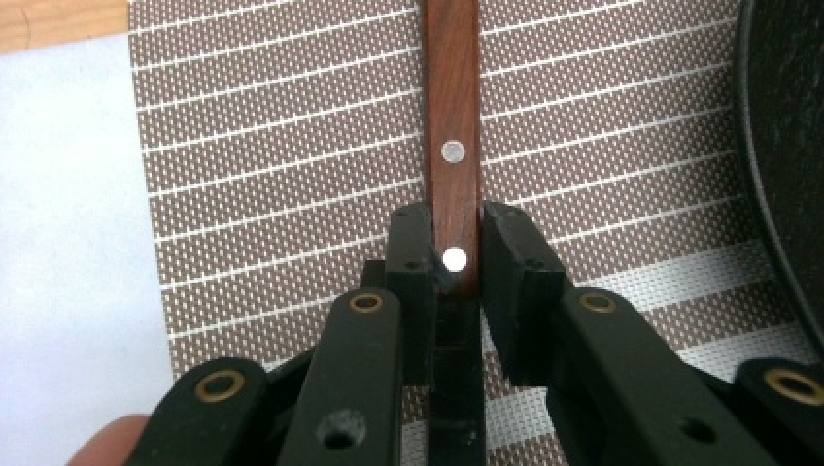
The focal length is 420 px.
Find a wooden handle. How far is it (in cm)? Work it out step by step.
Pixel: (447, 175)
Endpoints: (425, 149), (478, 147)
Span in pixels = sqrt((478 - 425)^2 + (149 - 147)^2) = 53 px
Physical span: about 1.2 cm
Depth = focal length * physical span / span in pixels = 420 * 1.2 / 53 = 9.5 cm
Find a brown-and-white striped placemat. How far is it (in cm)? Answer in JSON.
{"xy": [278, 82], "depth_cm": 12.1}
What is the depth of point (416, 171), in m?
0.116
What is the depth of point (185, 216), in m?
0.114
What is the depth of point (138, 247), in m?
0.113
